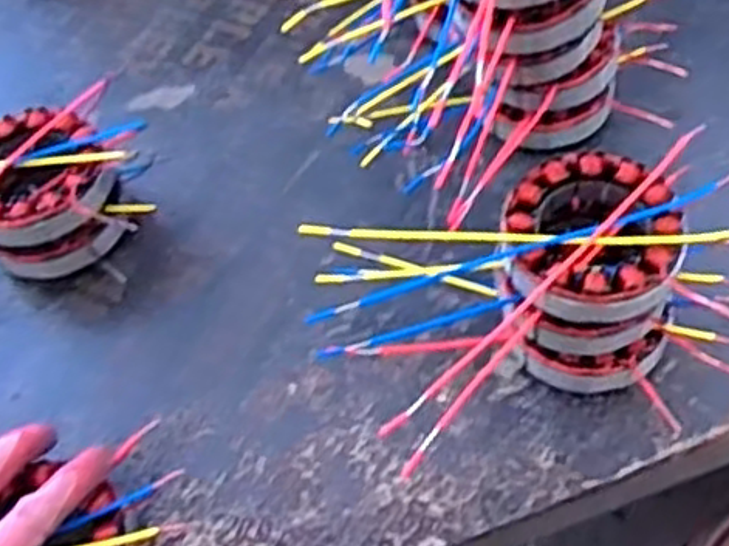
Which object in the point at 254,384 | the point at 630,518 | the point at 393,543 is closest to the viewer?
the point at 393,543

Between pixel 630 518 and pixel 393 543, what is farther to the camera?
pixel 630 518

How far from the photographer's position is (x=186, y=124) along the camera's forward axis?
0.652 meters

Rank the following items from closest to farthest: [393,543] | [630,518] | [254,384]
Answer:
[393,543] → [254,384] → [630,518]

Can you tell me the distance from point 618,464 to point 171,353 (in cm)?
25.1

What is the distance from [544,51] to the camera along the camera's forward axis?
0.511 m

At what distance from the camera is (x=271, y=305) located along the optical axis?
0.559 metres

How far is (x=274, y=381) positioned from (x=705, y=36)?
0.371 m

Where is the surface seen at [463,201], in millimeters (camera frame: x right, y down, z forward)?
(58, -42, 547)

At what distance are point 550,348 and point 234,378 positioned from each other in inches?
6.91

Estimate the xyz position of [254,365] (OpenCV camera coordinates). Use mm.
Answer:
(-59, 50, 541)

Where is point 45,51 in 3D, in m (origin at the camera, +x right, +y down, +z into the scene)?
(-0.234, -0.165, 0.712)

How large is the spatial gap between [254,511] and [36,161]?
0.763ft

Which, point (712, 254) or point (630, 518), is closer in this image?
point (712, 254)

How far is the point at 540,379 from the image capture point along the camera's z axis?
512 mm

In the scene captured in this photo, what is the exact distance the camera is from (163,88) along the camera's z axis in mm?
673

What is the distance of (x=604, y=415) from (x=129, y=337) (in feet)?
0.885

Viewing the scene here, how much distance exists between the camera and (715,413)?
0.492 meters

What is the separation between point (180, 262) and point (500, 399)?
21.1 centimetres

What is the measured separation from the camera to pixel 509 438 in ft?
1.637

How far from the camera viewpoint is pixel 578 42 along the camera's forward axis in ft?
1.697

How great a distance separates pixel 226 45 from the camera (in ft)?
2.271

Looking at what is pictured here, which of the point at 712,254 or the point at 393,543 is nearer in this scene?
the point at 393,543
